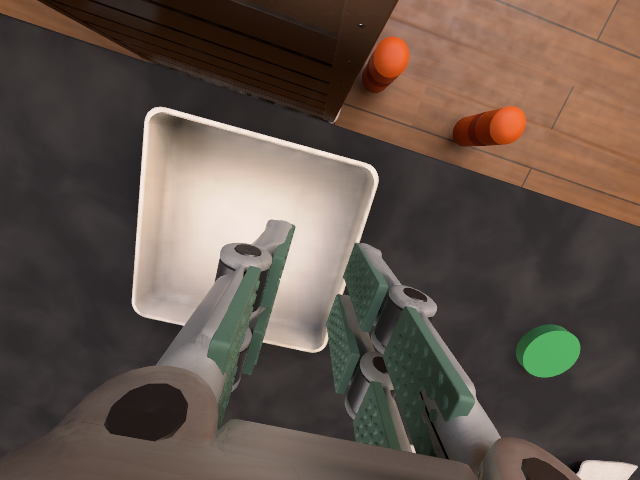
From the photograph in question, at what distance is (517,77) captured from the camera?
86.1 cm

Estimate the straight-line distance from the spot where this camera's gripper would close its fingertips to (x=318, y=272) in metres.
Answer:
0.07

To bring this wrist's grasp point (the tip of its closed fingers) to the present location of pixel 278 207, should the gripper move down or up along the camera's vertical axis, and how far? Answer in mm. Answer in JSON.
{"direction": "up", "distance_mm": 47}

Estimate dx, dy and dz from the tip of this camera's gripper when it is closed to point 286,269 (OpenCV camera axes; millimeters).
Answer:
(-20, -4, 71)

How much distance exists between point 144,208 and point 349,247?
0.12 meters

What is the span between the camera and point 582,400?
24.1 centimetres

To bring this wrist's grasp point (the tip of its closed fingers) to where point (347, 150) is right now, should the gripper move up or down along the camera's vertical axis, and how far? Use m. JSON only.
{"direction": "up", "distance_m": 0.082}

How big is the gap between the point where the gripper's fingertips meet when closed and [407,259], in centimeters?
10.0

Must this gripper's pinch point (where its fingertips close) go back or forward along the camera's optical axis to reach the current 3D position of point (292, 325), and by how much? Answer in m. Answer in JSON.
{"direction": "forward", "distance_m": 0.081}

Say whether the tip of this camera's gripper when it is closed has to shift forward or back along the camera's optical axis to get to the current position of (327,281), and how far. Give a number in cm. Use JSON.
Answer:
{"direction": "forward", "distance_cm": 7.5}

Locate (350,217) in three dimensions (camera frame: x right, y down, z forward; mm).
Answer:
(21, -15, 186)

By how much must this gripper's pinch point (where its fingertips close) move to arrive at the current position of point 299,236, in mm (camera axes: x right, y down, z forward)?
(-10, -28, 64)

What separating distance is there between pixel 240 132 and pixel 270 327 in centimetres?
13.2

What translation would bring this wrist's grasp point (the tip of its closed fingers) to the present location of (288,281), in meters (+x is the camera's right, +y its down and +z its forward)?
(-0.019, 0.005, 0.074)

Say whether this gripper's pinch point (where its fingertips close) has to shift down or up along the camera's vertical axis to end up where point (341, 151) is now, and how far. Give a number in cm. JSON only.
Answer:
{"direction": "up", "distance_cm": 8.2}

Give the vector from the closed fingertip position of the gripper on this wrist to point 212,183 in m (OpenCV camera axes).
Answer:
(-0.066, -0.062, 0.053)

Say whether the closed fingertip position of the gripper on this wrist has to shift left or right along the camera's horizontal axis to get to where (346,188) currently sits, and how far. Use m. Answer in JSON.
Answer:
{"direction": "right", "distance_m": 0.021}

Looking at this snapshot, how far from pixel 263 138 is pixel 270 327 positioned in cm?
12.9

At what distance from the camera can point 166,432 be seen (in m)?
0.03

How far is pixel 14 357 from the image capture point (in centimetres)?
22.2
